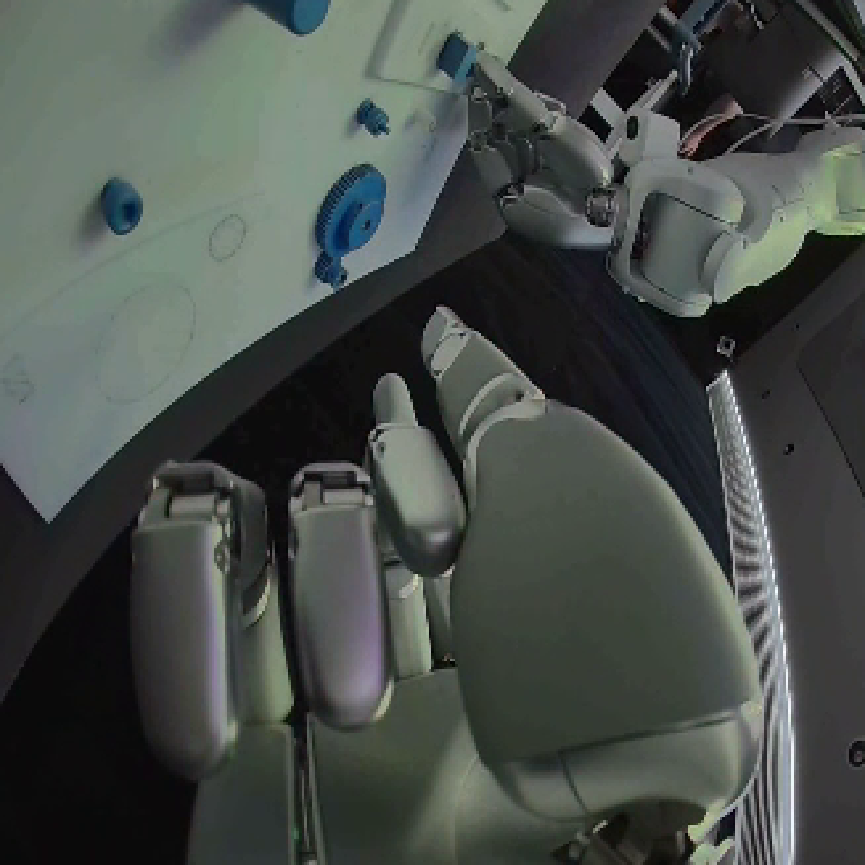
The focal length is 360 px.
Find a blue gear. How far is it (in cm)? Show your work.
Pixel: (350, 212)
Edge pixels: (319, 276), (374, 167)
Apparent size = sqrt((374 - 319)^2 + (276 - 167)^2) = 122 px
Actual size: about 7.5 cm
Depth = focal length * actual size / apparent size = 360 * 7.5 / 122 = 22.1 cm
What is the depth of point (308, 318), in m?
0.28
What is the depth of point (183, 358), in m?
0.16
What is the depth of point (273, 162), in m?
0.14
